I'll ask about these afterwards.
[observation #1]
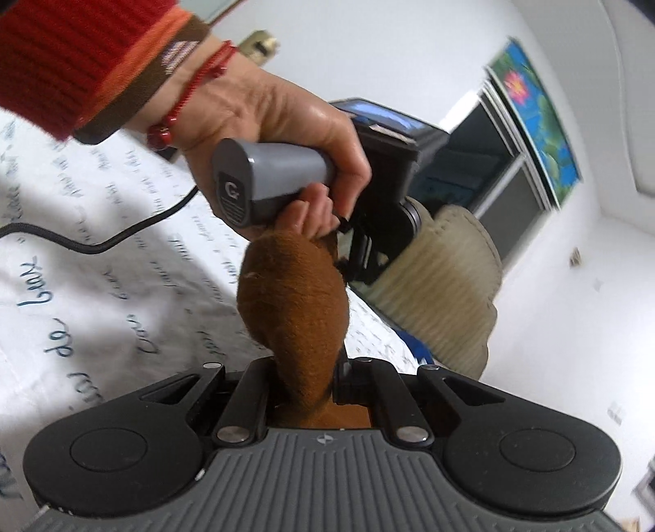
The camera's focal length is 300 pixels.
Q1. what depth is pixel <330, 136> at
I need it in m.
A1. 0.14

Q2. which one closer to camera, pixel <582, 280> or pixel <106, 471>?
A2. pixel <106, 471>

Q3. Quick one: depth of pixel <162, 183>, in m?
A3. 0.39

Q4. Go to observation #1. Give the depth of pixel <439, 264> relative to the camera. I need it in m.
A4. 1.63

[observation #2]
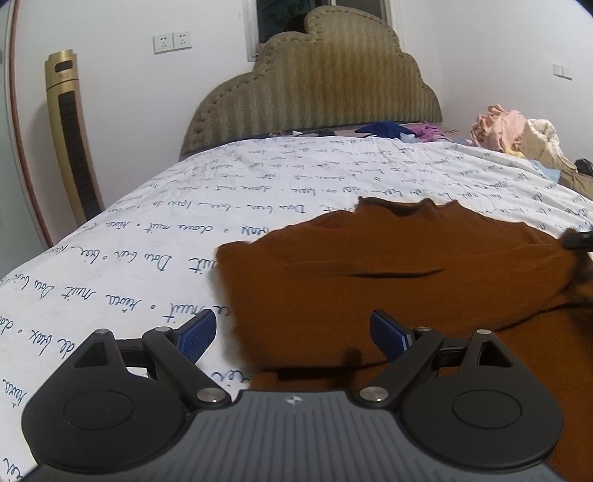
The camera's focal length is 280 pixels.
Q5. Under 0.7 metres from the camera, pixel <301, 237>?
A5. Yes

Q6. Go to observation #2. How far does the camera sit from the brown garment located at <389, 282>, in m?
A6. 0.23

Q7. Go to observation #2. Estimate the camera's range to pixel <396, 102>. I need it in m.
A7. 1.67

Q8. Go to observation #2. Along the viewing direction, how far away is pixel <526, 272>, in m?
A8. 0.22

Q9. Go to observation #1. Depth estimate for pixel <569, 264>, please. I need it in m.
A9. 2.13

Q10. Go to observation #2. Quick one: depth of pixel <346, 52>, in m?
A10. 1.30

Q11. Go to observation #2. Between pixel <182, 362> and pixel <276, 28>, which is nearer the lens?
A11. pixel <182, 362>

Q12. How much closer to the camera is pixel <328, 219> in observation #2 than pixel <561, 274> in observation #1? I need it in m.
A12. 1.78

